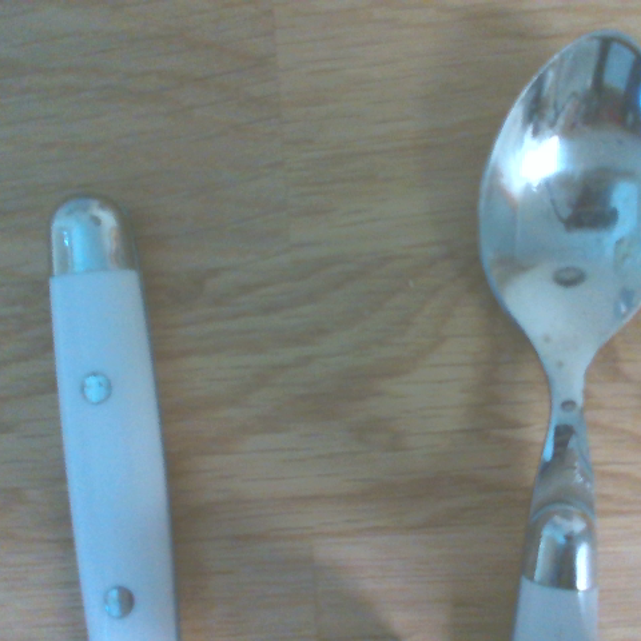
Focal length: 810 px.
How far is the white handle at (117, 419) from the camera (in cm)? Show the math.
Real size ≈ 1.6 cm
Endpoints: (61, 426), (158, 415)
Size in the image = √((158 - 61)² + (426 - 415)²) = 98 px
Distance from the camera = focal length × real size / size in the image = 810 × 1.6 / 98 = 13.2 cm
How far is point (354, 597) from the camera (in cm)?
14.7
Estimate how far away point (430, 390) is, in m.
0.149
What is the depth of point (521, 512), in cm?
14.9
